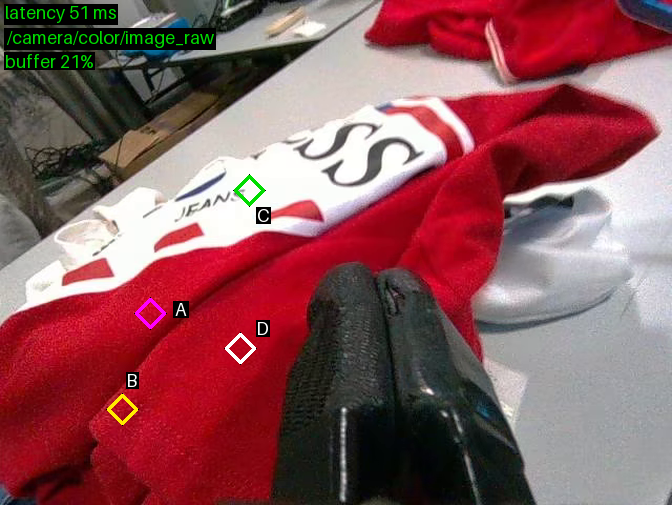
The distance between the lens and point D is 12.6 cm.
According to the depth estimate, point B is 11.5 cm from the camera.
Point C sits 16.9 cm from the camera.
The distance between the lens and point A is 12.9 cm.
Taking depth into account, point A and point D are 3.0 cm apart.
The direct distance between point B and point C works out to 8.9 cm.
